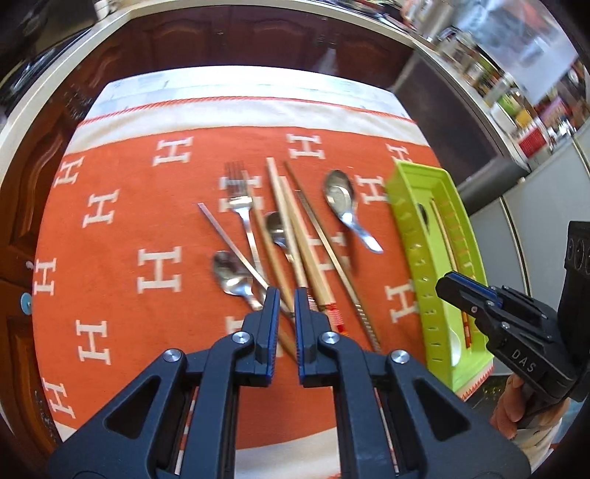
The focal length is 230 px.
(1) Is the fork located at (239, 199) at less than 10 cm from the camera? Format: JSON
Solution: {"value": false}
(2) At which pixel can you see a short metal spoon, and how far away, in centimetres? Format: JSON
Solution: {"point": [341, 193], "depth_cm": 26.4}
(3) What's the distance to the spot at pixel (157, 314) from the camera position? In centimetres, please. Format: JSON
Solution: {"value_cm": 17.6}
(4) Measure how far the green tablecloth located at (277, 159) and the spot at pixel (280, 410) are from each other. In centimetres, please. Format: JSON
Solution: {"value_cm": null}
(5) Which object lies further away from the lens, the orange cloth located at (121, 228) or the spot at pixel (108, 321)? Format: JSON
Solution: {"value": "orange cloth located at (121, 228)"}
